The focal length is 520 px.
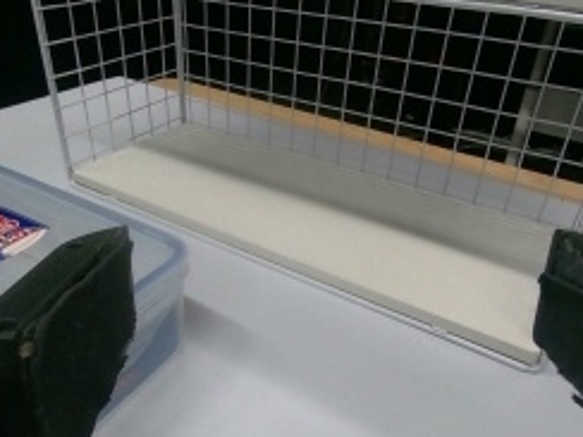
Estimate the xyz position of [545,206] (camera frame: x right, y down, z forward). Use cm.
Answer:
(22.0, -1.0, 45.1)

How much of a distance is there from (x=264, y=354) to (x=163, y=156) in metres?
0.257

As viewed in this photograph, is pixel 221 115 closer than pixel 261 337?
No

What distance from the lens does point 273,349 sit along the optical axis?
30.3cm

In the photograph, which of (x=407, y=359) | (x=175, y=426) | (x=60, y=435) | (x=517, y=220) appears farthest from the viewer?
(x=517, y=220)

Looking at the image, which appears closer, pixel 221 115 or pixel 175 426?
pixel 175 426

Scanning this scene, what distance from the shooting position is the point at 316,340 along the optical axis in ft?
1.024

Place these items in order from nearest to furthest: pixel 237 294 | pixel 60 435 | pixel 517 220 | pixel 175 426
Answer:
pixel 60 435 < pixel 175 426 < pixel 237 294 < pixel 517 220

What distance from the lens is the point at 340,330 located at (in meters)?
0.320

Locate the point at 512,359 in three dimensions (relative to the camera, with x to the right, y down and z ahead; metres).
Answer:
(0.129, 0.082, 0.301)

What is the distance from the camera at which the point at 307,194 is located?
17.36 inches

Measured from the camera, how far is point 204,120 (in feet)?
1.979

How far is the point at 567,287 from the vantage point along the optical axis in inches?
3.23

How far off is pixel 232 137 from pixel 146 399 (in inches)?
12.80

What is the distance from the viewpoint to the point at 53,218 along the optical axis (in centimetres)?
28.6

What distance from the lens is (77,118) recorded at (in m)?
0.598

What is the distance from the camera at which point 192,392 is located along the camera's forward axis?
0.897 ft

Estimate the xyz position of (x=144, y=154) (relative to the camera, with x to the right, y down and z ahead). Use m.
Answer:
(-0.139, -0.061, 0.492)

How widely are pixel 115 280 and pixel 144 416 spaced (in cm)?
19.8

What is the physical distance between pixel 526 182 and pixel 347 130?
19.8cm

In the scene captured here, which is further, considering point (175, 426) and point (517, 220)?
point (517, 220)

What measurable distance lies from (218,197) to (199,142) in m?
0.118

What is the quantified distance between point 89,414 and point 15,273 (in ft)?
0.624
